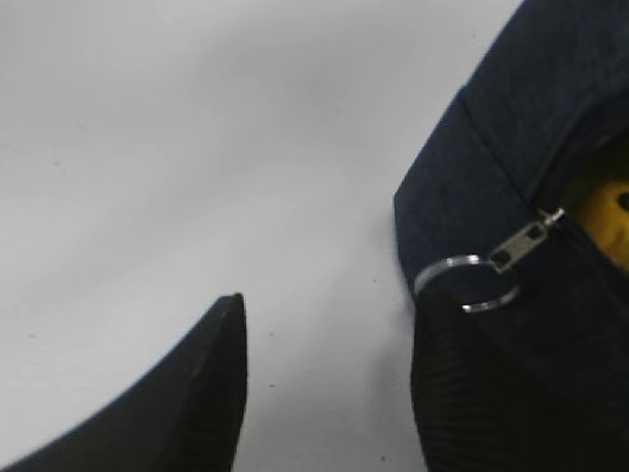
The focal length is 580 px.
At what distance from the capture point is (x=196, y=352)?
9.4 centimetres

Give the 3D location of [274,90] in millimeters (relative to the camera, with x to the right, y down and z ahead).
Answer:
(-20, -73, 290)

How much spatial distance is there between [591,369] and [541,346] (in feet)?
0.046

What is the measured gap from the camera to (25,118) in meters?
0.264

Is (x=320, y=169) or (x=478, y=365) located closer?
(x=478, y=365)

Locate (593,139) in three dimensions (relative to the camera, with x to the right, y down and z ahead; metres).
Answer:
(0.052, -0.018, 0.108)

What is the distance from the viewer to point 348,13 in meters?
0.330

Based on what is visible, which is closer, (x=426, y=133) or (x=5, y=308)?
(x=5, y=308)

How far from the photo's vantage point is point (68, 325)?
0.704 feet

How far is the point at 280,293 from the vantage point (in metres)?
0.230

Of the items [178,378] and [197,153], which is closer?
[178,378]

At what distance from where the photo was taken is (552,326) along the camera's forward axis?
0.487 ft

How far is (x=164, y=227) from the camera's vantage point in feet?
0.789

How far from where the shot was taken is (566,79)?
108 millimetres

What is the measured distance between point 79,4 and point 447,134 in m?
0.236

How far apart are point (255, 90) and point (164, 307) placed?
0.122m

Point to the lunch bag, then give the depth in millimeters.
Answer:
(620, 343), 133 millimeters
